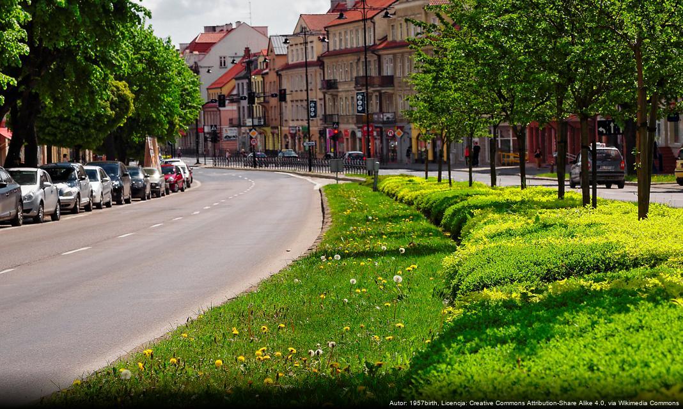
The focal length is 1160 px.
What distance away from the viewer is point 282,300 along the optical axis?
1196 centimetres

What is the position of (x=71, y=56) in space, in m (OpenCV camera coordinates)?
(-8.17, -4.48, 35.22)

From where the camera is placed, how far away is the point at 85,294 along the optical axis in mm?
14305

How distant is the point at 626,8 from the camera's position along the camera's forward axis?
18.0 m

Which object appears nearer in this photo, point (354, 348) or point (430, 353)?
point (430, 353)

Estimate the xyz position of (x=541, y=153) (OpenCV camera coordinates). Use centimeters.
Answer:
(1361, -351, 7931)

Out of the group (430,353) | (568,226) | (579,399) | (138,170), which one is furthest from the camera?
(138,170)

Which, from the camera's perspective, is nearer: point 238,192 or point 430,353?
point 430,353

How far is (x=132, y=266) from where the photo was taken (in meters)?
18.4

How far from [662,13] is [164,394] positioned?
1295cm

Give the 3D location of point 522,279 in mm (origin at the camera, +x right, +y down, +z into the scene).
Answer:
(1446, 601, 9320)

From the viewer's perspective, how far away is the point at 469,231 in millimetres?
16297

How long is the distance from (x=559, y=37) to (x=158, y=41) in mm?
55233

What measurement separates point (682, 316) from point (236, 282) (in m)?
9.35

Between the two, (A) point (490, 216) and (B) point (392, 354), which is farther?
(A) point (490, 216)

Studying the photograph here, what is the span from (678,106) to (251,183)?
183 ft

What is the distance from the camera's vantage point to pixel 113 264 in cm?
1869

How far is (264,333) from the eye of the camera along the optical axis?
9789 millimetres

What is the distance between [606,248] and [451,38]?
2126cm

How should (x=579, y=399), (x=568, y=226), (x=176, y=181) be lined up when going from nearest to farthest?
(x=579, y=399) → (x=568, y=226) → (x=176, y=181)

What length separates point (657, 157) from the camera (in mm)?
60406

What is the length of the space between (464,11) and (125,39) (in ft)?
45.5

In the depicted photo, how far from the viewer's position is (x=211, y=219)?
3325 cm
